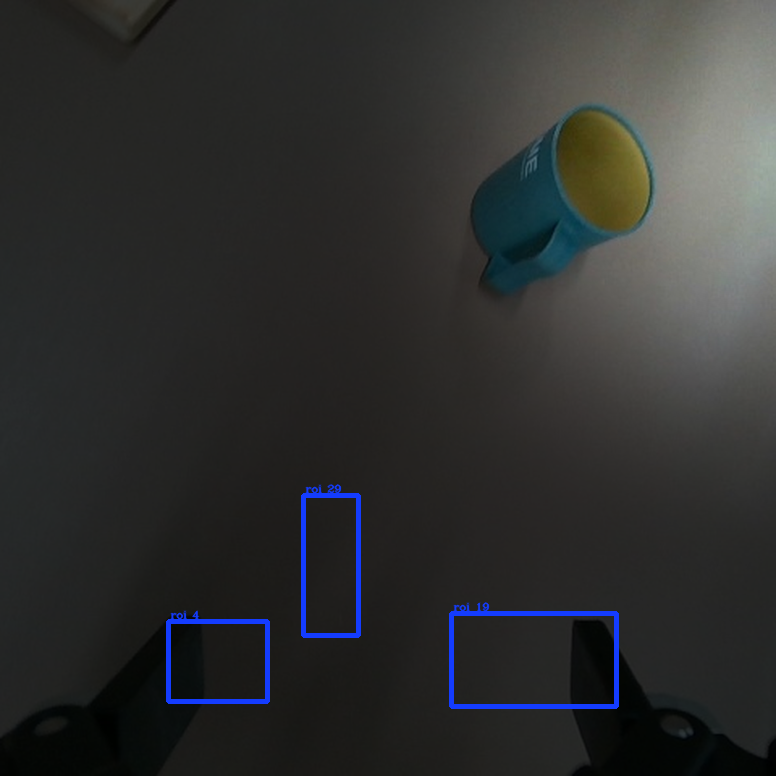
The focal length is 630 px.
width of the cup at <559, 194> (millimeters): 71
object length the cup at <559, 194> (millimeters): 119
